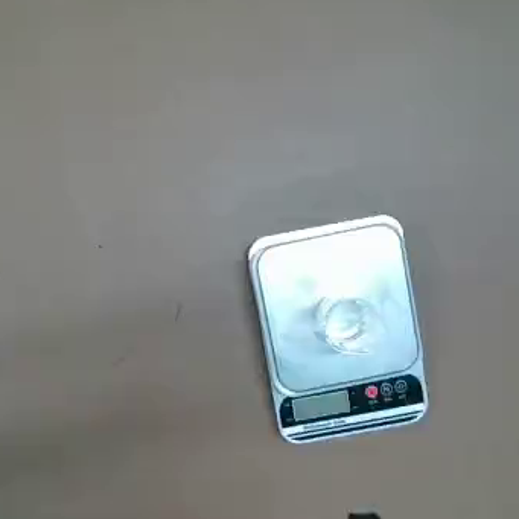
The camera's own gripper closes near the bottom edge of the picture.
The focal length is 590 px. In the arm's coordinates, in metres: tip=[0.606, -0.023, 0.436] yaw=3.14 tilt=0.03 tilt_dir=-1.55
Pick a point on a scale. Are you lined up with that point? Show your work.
Scale: pixel (334, 292)
Spot straight below the gripper: (205, 328)
Error right in the image ≈ 0.120 m
Error up in the image ≈ 0.035 m
Image right, in the arm's axes = (cos(yaw), sin(yaw)) = (cos(3.14), sin(3.14)) = (-1.000, 0.002)
Image up, in the arm's axes = (-sin(yaw), cos(yaw)) = (-0.002, -1.000)
Move = error right × image right + error up × image up = 0.120 × (-1.000, 0.002) + 0.035 × (-0.002, -1.000) = (-0.120, -0.035) m
New position = tip + move = (0.606, -0.023) + (-0.120, -0.035) = (0.486, -0.058) m
Distance to move = √((-0.120)² + (-0.035)²) = 0.125 m
Lined up (within 0.02 m)? 0.125 ≥ 0.02, so no
